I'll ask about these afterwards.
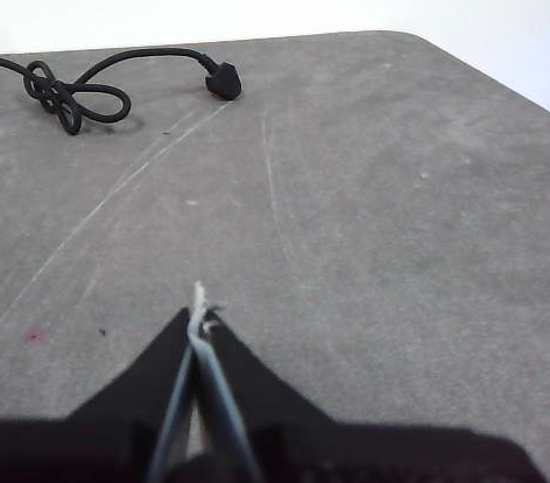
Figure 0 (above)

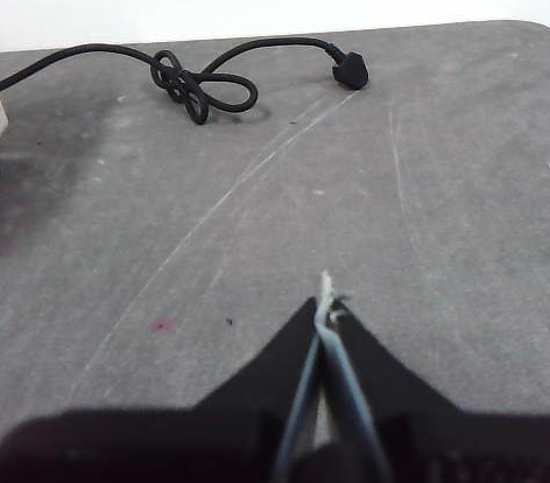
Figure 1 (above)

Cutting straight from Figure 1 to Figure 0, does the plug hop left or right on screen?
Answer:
left
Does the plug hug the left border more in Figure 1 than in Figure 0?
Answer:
no
